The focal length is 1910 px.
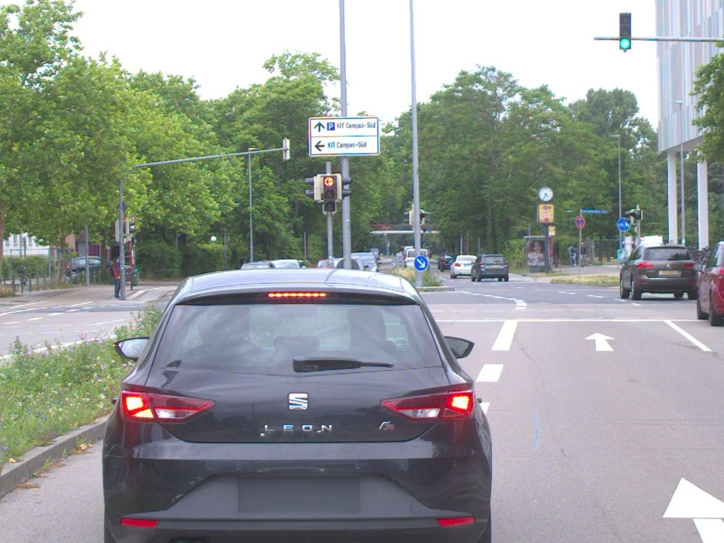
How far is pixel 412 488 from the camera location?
296 inches

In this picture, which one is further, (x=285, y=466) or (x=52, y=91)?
(x=52, y=91)

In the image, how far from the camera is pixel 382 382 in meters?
7.66

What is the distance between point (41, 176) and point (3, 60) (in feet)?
15.8

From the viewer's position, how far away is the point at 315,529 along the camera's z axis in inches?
293

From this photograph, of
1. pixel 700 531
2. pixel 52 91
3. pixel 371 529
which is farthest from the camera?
pixel 52 91

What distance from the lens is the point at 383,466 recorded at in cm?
758

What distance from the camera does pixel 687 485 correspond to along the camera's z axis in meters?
12.9

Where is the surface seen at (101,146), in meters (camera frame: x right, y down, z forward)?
(-10.59, -5.06, 77.52)

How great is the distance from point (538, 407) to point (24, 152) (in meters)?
59.3

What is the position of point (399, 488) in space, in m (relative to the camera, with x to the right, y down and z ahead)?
(0.15, 0.85, 7.55)

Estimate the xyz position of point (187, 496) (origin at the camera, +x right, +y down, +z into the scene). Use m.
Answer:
(-0.69, 0.88, 7.50)

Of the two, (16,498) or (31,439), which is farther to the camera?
(31,439)

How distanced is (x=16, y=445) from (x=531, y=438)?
4.81 m

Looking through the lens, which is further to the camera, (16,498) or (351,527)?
(16,498)

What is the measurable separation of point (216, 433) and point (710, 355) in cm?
2048

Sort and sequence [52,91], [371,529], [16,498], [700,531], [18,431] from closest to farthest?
[371,529]
[700,531]
[16,498]
[18,431]
[52,91]

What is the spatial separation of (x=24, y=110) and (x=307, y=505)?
226 feet

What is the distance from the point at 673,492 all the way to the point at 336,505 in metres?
5.38

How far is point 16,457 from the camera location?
41.8 ft

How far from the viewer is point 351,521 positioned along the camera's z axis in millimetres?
7591

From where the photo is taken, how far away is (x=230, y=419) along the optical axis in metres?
7.58

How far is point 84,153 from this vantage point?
74.7 m
